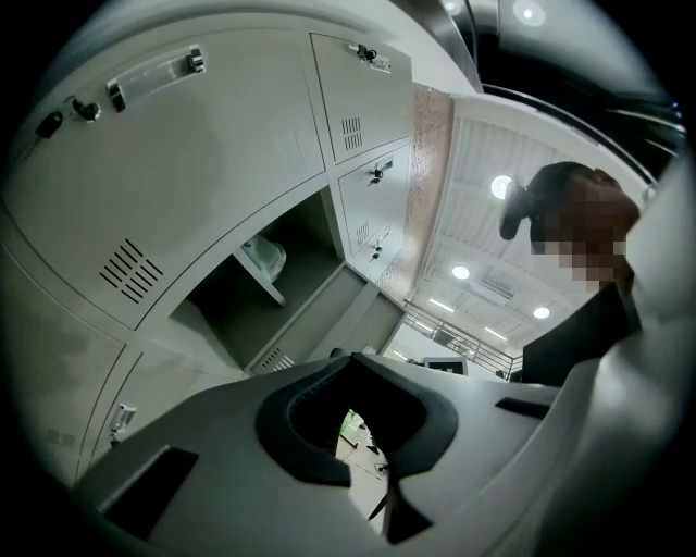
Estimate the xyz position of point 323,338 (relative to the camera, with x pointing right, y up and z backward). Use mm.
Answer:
(-71, -167, -423)

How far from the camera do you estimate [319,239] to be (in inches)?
20.16

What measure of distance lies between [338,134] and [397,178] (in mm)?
353

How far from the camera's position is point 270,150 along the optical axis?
0.19 m

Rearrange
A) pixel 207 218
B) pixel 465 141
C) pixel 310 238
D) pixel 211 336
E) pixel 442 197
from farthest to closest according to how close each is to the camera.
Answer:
1. pixel 442 197
2. pixel 465 141
3. pixel 310 238
4. pixel 211 336
5. pixel 207 218

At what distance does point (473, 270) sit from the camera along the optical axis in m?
4.02

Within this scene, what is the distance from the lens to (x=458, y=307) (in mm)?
5227

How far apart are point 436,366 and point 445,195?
427.9 centimetres

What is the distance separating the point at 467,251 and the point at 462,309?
7.770 feet

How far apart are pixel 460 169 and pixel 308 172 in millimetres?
4143

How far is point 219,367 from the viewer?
0.895 ft

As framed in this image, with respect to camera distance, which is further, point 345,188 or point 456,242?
point 456,242

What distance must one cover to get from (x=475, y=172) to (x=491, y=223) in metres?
1.25

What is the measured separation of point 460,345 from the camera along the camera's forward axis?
13.376ft

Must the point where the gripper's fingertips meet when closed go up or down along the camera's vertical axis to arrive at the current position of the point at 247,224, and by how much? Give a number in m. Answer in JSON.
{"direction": "up", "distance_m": 0.135}

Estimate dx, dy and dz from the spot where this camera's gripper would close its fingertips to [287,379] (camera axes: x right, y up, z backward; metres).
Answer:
(-0.038, 0.003, 0.040)

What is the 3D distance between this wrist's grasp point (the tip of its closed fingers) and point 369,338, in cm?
36.4

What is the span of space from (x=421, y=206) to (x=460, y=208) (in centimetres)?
197.6

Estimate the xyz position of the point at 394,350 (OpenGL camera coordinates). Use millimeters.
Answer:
(1272, -2117, -4381)

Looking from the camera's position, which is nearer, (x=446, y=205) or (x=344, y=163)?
(x=344, y=163)

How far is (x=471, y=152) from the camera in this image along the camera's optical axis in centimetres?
234.5

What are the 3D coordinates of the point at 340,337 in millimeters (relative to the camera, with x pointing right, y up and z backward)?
(-24, -164, -427)

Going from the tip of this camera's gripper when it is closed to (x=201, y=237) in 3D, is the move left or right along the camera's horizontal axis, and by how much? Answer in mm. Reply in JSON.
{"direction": "left", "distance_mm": 209}

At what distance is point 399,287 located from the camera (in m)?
3.67

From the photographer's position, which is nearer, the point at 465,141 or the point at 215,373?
the point at 215,373

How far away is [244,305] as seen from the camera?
46.3 cm

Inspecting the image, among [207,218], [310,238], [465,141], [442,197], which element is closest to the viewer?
[207,218]
